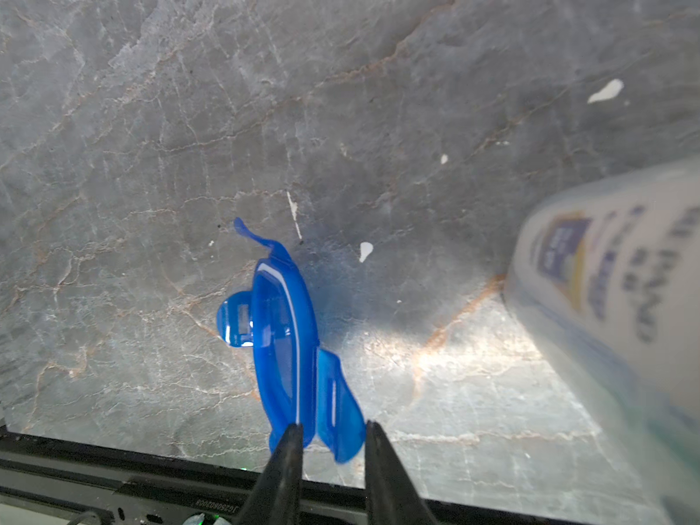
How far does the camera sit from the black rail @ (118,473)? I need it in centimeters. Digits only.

22.3

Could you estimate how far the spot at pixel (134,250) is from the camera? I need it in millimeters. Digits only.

193

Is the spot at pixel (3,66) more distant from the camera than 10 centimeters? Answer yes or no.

yes

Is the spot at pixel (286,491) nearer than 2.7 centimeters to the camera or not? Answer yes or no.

no

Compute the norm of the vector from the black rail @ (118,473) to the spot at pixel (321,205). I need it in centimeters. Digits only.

26.2

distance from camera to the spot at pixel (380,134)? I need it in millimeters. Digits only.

148

